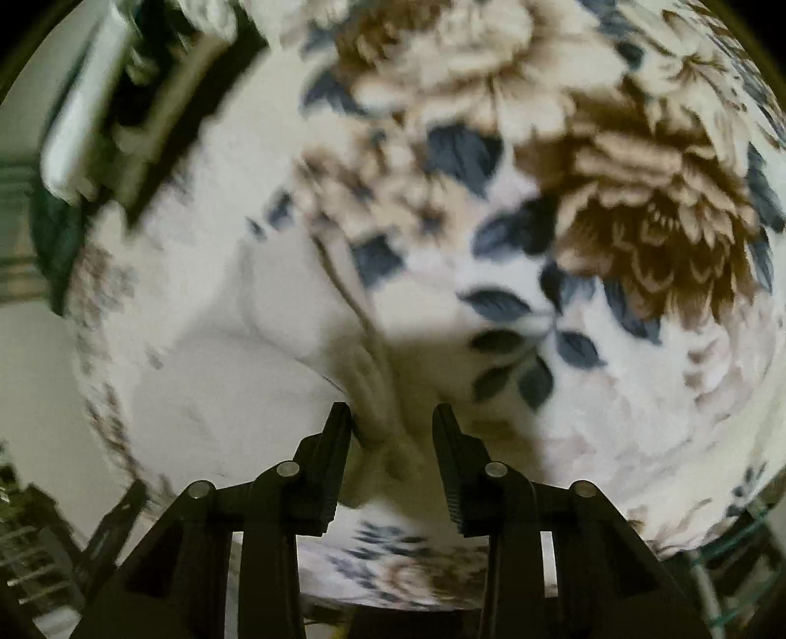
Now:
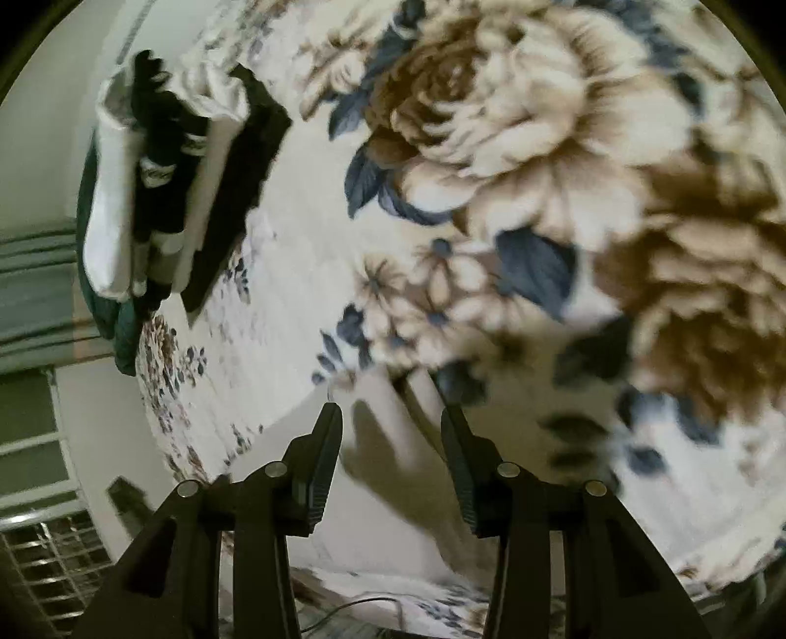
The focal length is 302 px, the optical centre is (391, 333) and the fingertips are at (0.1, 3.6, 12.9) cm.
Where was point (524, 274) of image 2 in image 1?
[449, 155]
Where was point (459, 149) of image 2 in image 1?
[410, 63]
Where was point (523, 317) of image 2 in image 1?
[445, 191]
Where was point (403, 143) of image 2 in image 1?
[363, 61]
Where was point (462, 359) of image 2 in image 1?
[383, 231]
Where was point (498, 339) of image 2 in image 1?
[420, 212]
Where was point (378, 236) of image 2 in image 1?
[322, 130]
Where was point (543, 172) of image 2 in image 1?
[481, 85]
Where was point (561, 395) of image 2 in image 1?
[481, 266]
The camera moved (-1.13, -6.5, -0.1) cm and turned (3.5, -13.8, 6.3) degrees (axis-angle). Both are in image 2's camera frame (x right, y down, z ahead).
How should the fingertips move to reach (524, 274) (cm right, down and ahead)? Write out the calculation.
In image 1: (449, 155)
Lens distortion: too large to triangulate
Estimated depth ≈ 14.2 cm
Right of the camera ≈ 6.8 cm
Down from the camera ≈ -3.0 cm
Offset = (right, down, depth) - fingertips = (6.8, -3.0, 14.2) - (0.1, 3.6, 12.9) = (6.7, -6.6, 1.3) cm
Is that point where the fingertips would close? no
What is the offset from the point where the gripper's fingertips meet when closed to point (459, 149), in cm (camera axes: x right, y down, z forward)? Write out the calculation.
In image 1: (410, 63)
Lens distortion: too large to triangulate
Estimated depth ≈ 14.8 cm
Right of the camera ≈ 3.9 cm
Down from the camera ≈ -10.6 cm
Offset = (right, down, depth) - fingertips = (3.9, -10.6, 14.8) - (0.1, 3.6, 12.9) = (3.8, -14.2, 1.9) cm
Is that point where the fingertips would close? no
